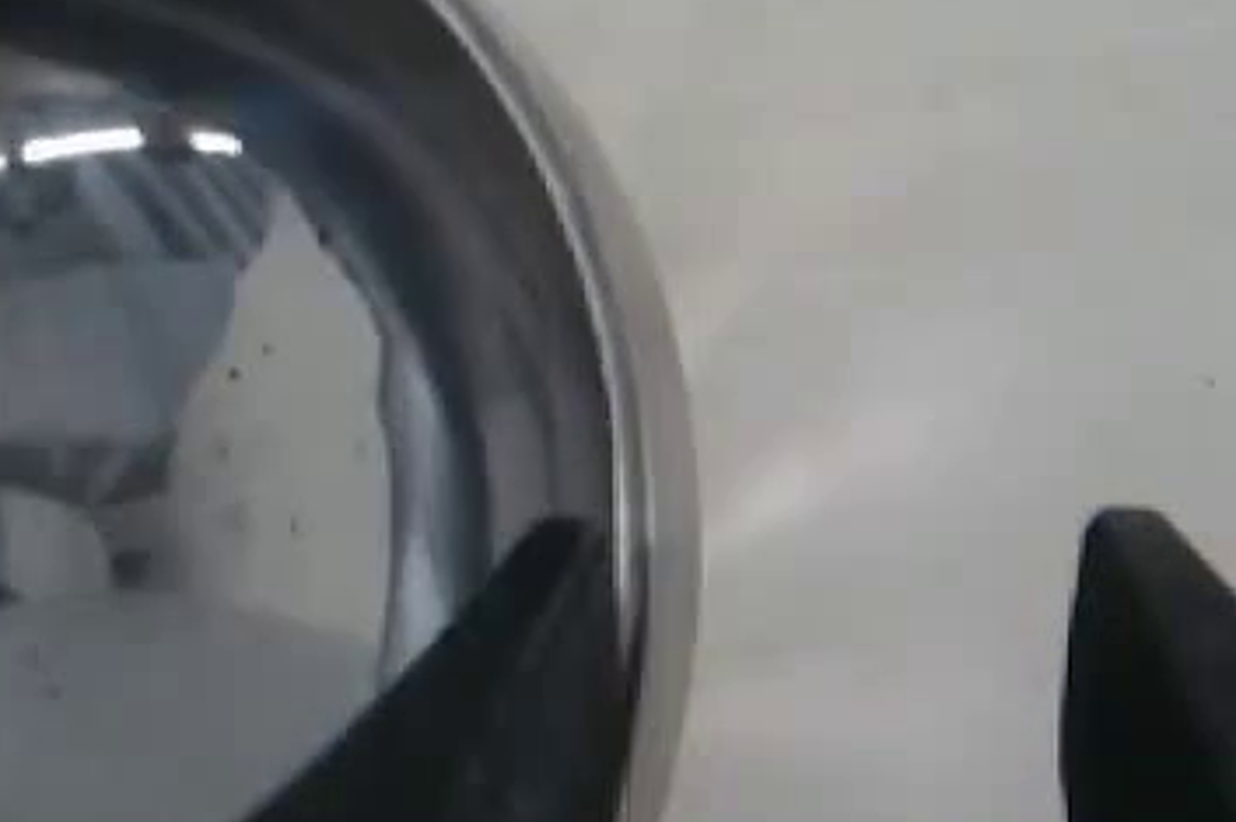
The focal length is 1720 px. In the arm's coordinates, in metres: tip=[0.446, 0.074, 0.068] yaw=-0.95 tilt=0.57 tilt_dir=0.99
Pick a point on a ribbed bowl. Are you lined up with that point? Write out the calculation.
Ribbed bowl: at (85, 292)
Going straight down, the gripper lands at: (973, 584)
Gap right in the image ≈ -0.082 m
Gap up in the image ≈ 0.028 m
Image right, in the arm's axes = (cos(yaw), sin(yaw)) = (cos(-0.95), sin(-0.95)) = (0.582, -0.813)
Image up, in the arm's axes = (-sin(yaw), cos(yaw)) = (0.813, 0.582)
Move = gap right × image right + gap up × image up = -0.082 × (0.582, -0.813) + 0.028 × (0.813, 0.582) = (-0.025, 0.083) m
New position = tip + move = (0.446, 0.074) + (-0.025, 0.083) = (0.421, 0.157) m
Length of the move = √((-0.025)² + 0.083²) = 0.087 m
Lined up (within 0.02 m)? 0.087 ≥ 0.02, so no
